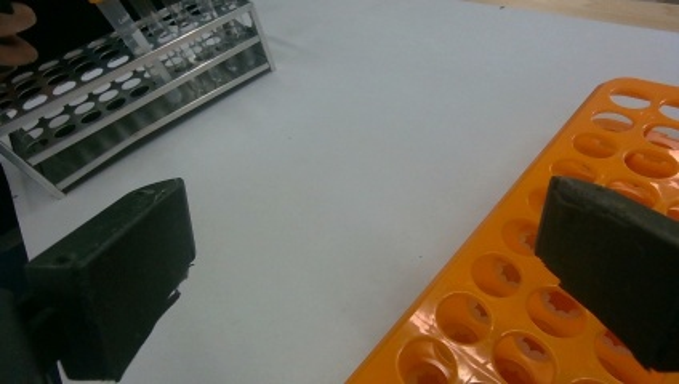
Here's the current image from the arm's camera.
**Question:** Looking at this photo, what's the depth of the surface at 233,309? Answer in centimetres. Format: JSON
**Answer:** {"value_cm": 20.2}

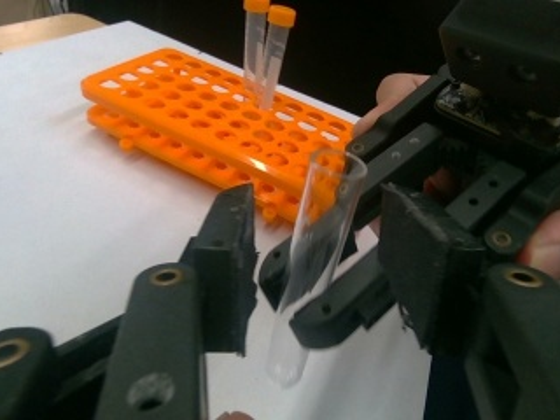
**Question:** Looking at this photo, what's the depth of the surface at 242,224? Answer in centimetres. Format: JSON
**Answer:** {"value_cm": 8.6}

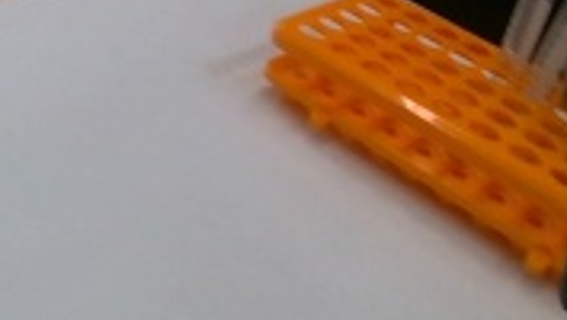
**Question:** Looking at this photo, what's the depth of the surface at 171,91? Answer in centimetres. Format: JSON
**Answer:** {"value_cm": 41.9}

